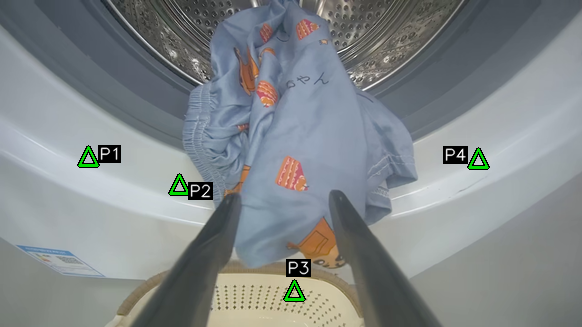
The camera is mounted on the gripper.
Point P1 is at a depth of fifteen centimetres.
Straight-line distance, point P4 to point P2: twenty-four centimetres.
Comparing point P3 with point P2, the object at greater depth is point P3.
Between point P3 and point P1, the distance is twenty-four centimetres.
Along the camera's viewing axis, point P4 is seventeen centimetres out.
